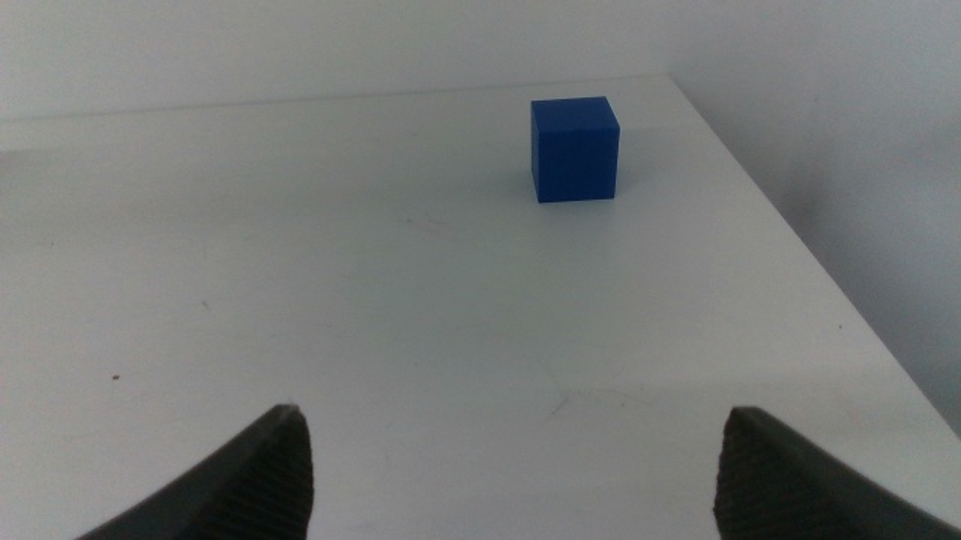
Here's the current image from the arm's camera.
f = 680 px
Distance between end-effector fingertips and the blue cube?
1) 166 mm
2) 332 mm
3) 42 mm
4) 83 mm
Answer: 2)
